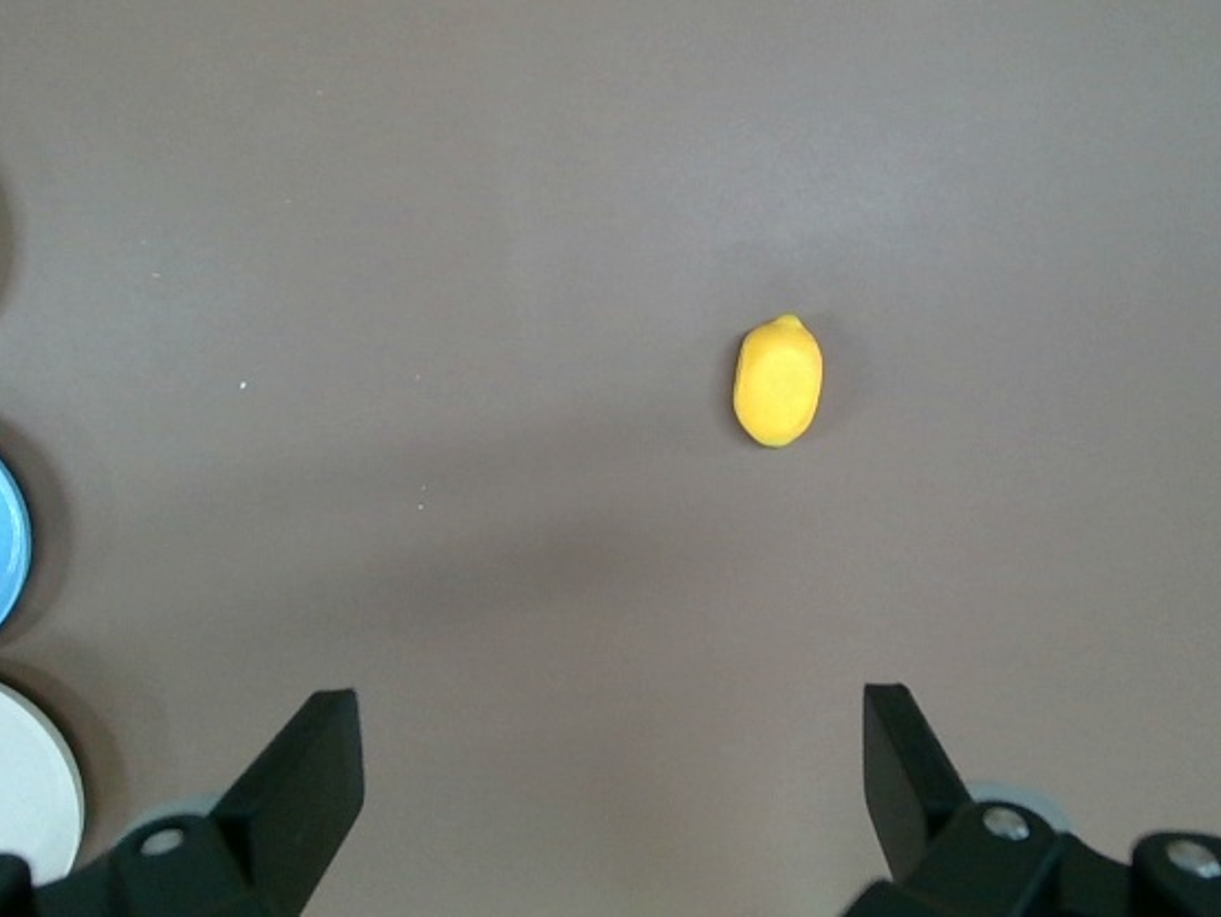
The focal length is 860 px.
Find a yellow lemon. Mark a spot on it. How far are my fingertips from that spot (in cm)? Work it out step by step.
Where the fingertips would meet: at (612, 702), depth ~ 16.4 cm
Yellow lemon: at (779, 364), depth ~ 57.2 cm
Ahead = object depth - fingertip depth = 57.2 - 16.4 = 40.8 cm
Right of the fingertips ~ 8.4 cm
Down from the fingertips ~ -7.8 cm
Straight-line distance = sqrt(ahead**2 + right**2 + down**2) = sqrt(40.8**2 + 8.4**2 + (-7.8)**2) = 42.4 cm
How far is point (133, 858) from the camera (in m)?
0.100
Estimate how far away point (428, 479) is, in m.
0.629
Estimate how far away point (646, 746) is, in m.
0.650
